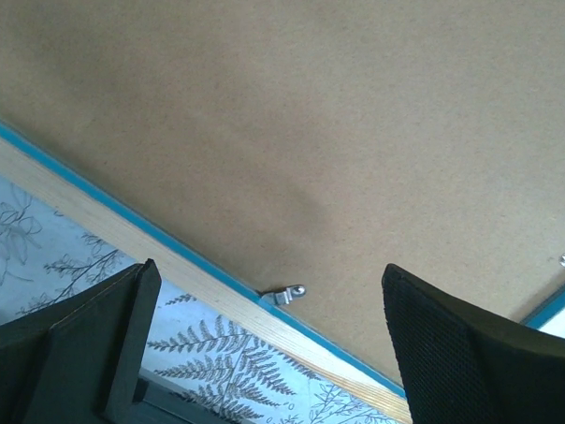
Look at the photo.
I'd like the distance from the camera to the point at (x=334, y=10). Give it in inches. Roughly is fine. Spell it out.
Six inches.
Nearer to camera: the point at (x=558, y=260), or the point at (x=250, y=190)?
The point at (x=250, y=190).
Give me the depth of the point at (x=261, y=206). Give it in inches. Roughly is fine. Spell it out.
Seven inches.
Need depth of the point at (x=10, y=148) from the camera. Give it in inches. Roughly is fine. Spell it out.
Six inches.
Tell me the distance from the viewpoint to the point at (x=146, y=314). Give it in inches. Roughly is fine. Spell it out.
Five inches.
